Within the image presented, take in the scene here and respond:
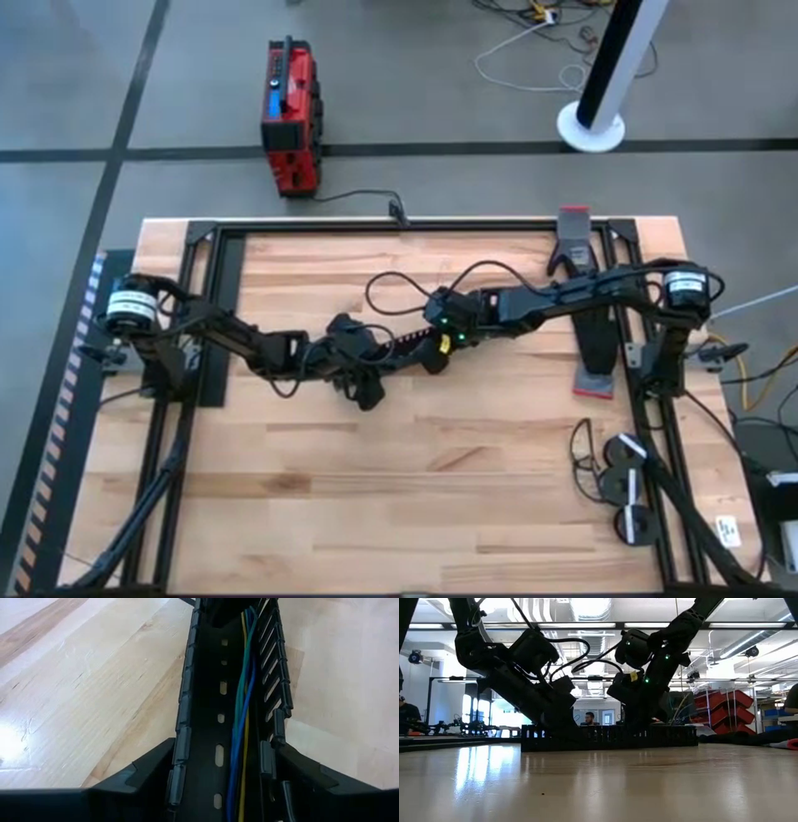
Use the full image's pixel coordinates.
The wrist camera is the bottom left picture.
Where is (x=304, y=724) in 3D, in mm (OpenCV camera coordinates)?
(67, 8, 130)

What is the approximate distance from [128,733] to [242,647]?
10.6 centimetres

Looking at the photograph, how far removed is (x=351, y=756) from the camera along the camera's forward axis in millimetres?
121

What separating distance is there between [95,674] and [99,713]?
0.109 feet

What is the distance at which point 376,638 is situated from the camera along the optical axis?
0.583ft

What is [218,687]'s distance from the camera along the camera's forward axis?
135 mm

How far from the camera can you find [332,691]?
0.14 metres

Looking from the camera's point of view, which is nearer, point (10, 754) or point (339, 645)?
point (10, 754)

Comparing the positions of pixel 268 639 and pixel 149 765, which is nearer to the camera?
pixel 149 765

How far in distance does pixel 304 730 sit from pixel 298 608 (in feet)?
0.44

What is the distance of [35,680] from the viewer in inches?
5.38

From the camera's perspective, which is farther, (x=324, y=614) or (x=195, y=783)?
(x=324, y=614)

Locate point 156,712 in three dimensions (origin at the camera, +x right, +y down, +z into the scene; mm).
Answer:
(-29, 1, 129)

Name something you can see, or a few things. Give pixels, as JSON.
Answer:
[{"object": "cables", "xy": [242, 691]}]

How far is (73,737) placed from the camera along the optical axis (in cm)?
11.8

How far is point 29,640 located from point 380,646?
11.30 inches

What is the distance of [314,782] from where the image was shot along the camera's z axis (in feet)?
0.21

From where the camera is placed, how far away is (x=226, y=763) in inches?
4.39
